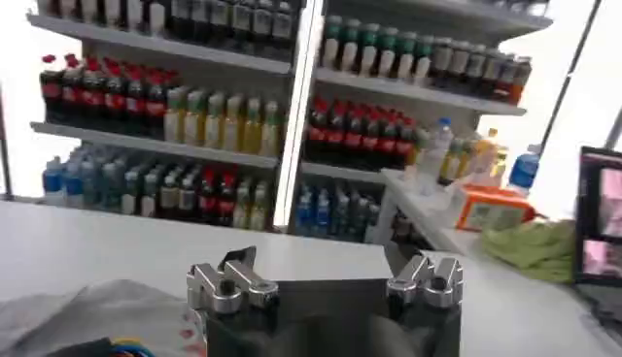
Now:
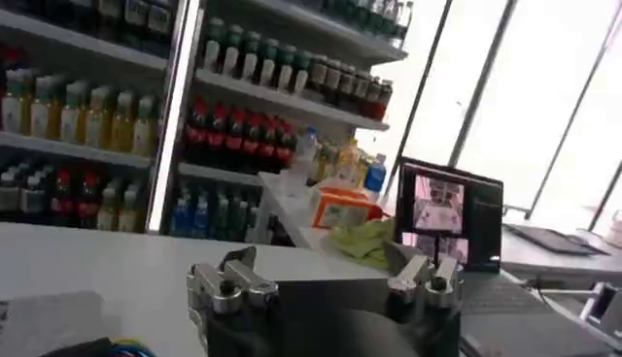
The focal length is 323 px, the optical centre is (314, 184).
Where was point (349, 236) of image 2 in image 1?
[511, 242]
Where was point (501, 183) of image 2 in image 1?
out of view
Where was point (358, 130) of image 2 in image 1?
[483, 117]
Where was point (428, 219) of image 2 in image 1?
[620, 224]
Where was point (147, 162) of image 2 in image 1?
[273, 162]
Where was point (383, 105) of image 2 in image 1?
[519, 86]
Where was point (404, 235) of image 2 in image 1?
[587, 243]
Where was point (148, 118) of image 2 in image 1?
[274, 121]
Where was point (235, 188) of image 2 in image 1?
[353, 185]
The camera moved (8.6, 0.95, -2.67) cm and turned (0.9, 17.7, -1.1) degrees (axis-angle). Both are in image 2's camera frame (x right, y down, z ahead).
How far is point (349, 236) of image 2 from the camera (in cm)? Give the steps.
In image 1: (511, 242)
Lens distortion: small
Without the rotation = (511, 242) rotated by (-0.9, -17.7, 1.1) degrees = (392, 242)
Parallax in x = 392 - 349 = 43 px
Pixels from centre = 392 - 314 = 78 px
Depth = (focal length * move right - pixels from centre * move ahead) / parallax = (323 * 8.6 - 78 * (-2.67)) / 43 = (2777.8 - (-208.26)) / 43 = 2986.06 / 43 = 69.4 cm
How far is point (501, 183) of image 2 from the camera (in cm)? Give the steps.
In image 1: out of view, so can't triangulate
Depth by eye ≈ 85.0 cm
